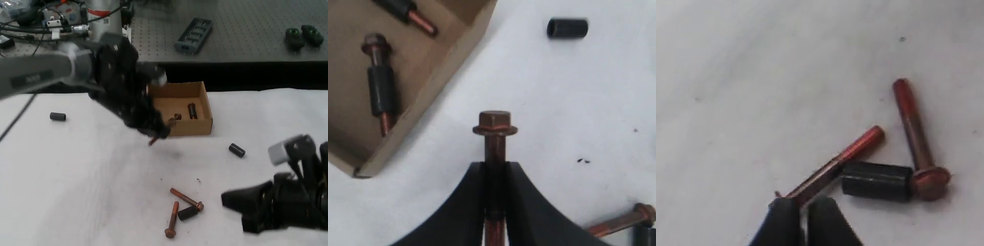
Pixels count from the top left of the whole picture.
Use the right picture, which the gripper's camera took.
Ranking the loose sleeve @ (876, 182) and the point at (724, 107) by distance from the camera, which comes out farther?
the point at (724, 107)

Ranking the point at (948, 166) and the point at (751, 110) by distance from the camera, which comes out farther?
the point at (751, 110)

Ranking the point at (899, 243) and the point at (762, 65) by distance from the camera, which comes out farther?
the point at (762, 65)

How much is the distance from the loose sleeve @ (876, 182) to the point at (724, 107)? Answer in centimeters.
12 centimetres

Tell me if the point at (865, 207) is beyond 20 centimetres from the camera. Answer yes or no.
yes

